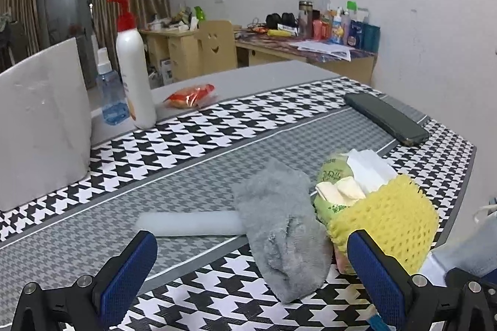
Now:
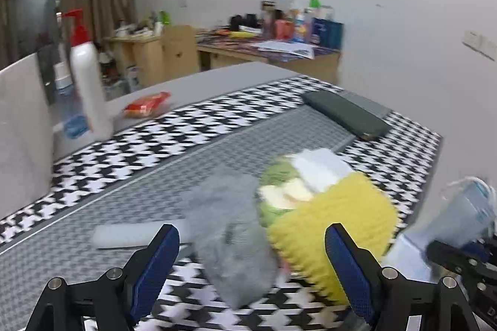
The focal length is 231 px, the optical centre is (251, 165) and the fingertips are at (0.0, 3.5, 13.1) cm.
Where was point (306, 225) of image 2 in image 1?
[363, 222]
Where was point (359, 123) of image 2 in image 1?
[400, 128]
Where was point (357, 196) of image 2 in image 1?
[404, 197]
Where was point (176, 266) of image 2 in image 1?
[226, 258]
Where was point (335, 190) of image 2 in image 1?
[384, 190]
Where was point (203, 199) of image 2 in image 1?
[255, 192]
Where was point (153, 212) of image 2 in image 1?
[202, 202]
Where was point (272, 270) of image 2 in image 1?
[325, 266]
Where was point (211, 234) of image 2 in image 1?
[265, 226]
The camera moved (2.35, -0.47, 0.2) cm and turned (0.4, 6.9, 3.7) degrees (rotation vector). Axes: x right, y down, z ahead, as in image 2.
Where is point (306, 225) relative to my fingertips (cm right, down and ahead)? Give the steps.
Same point in image 1: (363, 222)
Lens distortion: too large to triangulate
Depth by eye: about 13.3 cm
Right of the camera: about 3.3 cm
Down from the camera: about 3.7 cm
Offset = (right, down, depth) - fingertips = (3.3, 3.7, 13.3) - (0.0, 3.5, 13.1) = (3.3, 0.2, 0.2) cm
Would closing now pinch that exact spot? maybe
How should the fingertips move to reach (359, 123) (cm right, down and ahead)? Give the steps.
Same point in image 1: (400, 128)
Lens distortion: too large to triangulate
Depth by eye: about 31.9 cm
Right of the camera: about 16.5 cm
Down from the camera: about -6.3 cm
Offset = (right, down, depth) - fingertips = (16.5, -6.3, 31.9) - (0.0, 3.5, 13.1) = (16.5, -9.8, 18.8) cm
Would closing now pinch that exact spot? no
